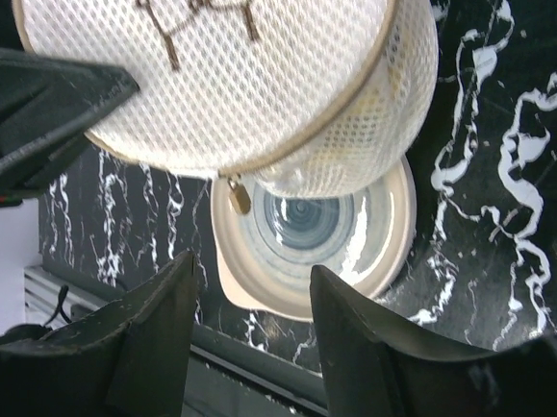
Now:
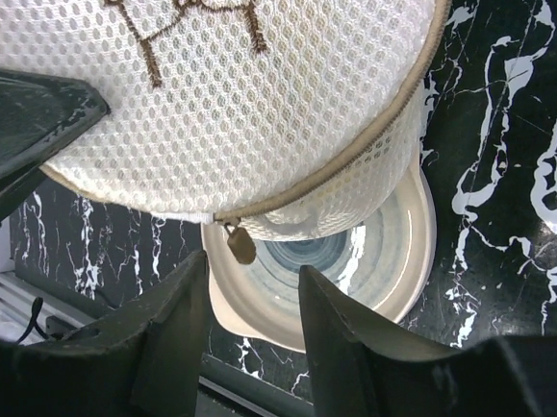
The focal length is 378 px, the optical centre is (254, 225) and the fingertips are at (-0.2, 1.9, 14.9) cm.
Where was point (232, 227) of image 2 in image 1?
[233, 183]
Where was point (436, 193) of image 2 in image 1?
[416, 172]
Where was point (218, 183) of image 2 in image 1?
[222, 144]
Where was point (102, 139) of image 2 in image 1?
[133, 111]
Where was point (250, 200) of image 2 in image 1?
[247, 158]
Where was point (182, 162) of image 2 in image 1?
[194, 129]
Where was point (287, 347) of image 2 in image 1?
[288, 316]
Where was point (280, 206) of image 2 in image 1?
[270, 163]
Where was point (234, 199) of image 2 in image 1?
[234, 157]
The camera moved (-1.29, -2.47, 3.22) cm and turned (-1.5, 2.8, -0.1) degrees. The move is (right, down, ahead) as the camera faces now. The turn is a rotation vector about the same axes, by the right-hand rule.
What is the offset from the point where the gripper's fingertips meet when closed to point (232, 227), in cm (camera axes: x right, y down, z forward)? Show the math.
Match in image 1: (233, 183)
Lens distortion: small
Corrected for the turn = (233, 183) rotated by (1.5, -2.8, 0.1) degrees = (214, 173)
Disparity in y = 173 − 227 = -54 px
Pixels from centre = 173 − 225 = -52 px
Depth = (focal length × move down − pixels from centre × move ahead) ÷ disparity = (378 × (-2.47) − (-52) × 3.22) ÷ (-54) = (-933.66 − (-167.44)) ÷ (-54) = -766.22 ÷ (-54) = 14.2 cm
Right of the camera = (x − centre x) × depth ÷ focal length = (232 − 254) × 14.2 ÷ 378 = -0.8 cm
Down from the camera = (y − centre y) × depth ÷ focal length = (227 − 225) × 14.2 ÷ 378 = 0.1 cm
Offset = (right, down, depth) − fingertips = (-0.8, 0.1, 14.2) − (-0.2, 1.9, 14.9) = (-0.6, -1.8, -0.7) cm
Between the fingers? maybe
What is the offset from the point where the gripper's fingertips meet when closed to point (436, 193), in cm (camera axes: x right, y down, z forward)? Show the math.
Match in image 1: (416, 172)
Lens distortion: small
Corrected for the turn = (416, 172) rotated by (1.5, -2.8, 0.1) degrees = (395, 163)
Disparity in x = 395 − 436 = -41 px
Pixels from centre = 395 − 254 = 141 px
Depth = (focal length × move right − pixels from centre × move ahead) ÷ disparity = (378 × (-1.29) − 141 × 3.22) ÷ (-41) = (-487.62 − 454.02) ÷ (-41) = -941.64 ÷ (-41) = 23.0 cm
Right of the camera = (x − centre x) × depth ÷ focal length = (436 − 254) × 23.0 ÷ 378 = 11.1 cm
Down from the camera = (y − centre y) × depth ÷ focal length = (193 − 225) × 23.0 ÷ 378 = -1.9 cm
Offset = (right, down, depth) − fingertips = (11.1, -1.9, 23.0) − (-0.2, 1.9, 14.9) = (11.3, -3.8, 8.1) cm
Between the fingers? no
